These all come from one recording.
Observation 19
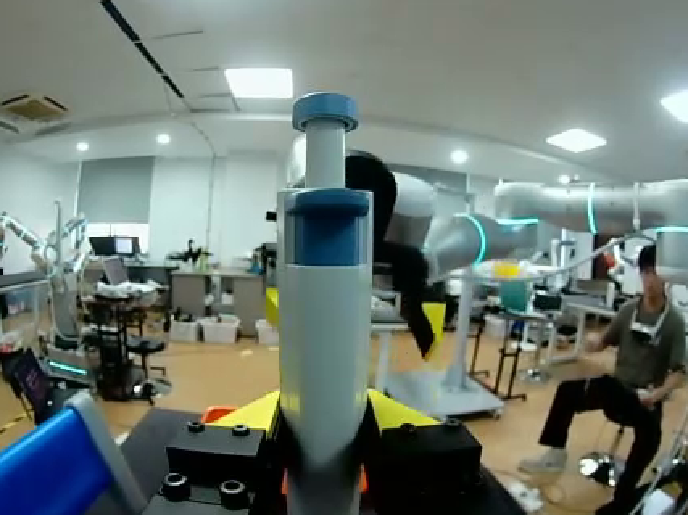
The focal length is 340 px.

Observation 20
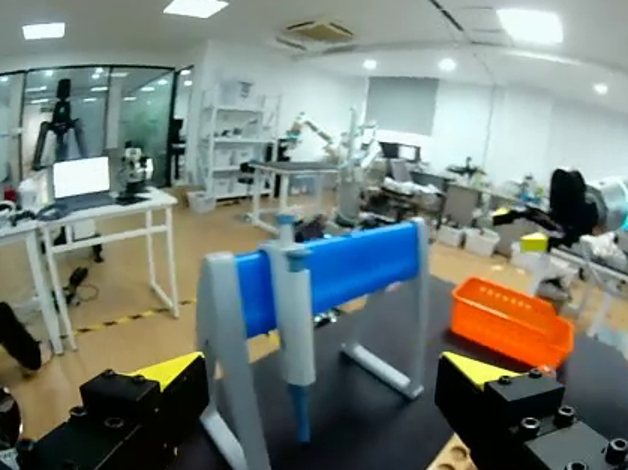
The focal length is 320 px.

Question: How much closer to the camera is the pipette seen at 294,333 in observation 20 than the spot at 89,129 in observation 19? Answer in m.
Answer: 2.88 meters

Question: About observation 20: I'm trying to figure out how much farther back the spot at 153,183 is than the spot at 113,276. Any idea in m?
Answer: 3.14 meters

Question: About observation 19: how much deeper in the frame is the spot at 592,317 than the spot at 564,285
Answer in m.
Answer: 0.68 meters

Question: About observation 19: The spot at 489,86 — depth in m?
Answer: 2.62 meters

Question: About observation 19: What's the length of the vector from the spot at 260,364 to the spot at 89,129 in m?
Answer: 3.49 meters

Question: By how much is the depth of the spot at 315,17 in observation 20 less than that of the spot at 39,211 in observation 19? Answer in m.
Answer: 0.58 meters

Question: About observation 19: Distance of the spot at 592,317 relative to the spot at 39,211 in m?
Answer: 9.46 meters

